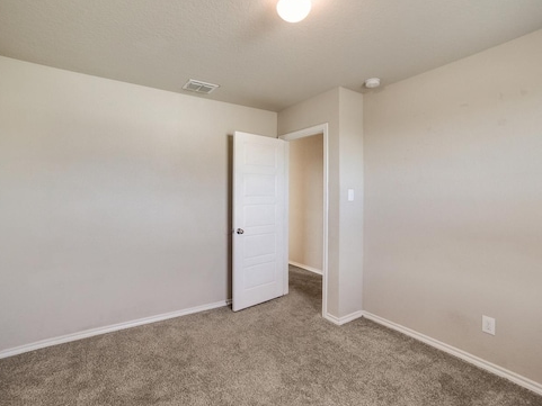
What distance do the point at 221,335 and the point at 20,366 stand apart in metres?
1.56

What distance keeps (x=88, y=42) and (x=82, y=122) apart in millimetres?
798

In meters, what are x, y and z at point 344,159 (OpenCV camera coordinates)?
(0.78, -0.47, 2.92)

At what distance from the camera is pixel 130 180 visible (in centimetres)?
281

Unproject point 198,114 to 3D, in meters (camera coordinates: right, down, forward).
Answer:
(-0.84, -1.04, 3.20)

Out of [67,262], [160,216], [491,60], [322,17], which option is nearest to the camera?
[322,17]

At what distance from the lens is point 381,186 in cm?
294

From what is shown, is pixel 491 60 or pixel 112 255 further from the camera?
pixel 112 255

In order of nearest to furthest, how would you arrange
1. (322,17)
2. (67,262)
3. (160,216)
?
(322,17) < (67,262) < (160,216)

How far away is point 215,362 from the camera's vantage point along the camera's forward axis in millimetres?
2250

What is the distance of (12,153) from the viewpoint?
2315 millimetres

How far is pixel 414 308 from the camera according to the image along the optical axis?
8.73 ft

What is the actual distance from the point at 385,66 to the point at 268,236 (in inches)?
87.5

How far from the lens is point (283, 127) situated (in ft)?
12.1

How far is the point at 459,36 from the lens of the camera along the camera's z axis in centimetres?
197

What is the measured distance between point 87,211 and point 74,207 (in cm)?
11

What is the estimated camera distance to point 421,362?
2252 millimetres

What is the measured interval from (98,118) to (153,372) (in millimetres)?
2305

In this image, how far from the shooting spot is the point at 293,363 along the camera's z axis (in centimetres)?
224

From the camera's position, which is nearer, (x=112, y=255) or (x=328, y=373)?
(x=328, y=373)

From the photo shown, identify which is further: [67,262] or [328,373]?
[67,262]

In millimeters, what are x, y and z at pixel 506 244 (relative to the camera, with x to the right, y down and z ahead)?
(1763, 310, 2072)

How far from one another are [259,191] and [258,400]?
6.95 ft
